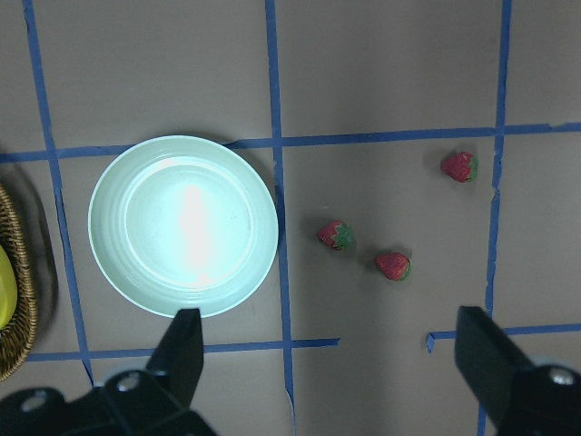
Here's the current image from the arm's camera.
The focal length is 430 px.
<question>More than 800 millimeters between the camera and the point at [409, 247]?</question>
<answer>no</answer>
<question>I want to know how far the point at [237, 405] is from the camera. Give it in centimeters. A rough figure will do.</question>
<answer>52</answer>
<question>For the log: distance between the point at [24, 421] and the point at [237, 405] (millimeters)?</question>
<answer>472</answer>
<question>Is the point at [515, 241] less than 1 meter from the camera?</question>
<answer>yes</answer>
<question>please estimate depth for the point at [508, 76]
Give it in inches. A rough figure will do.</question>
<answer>17</answer>
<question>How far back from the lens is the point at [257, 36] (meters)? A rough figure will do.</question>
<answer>0.43</answer>
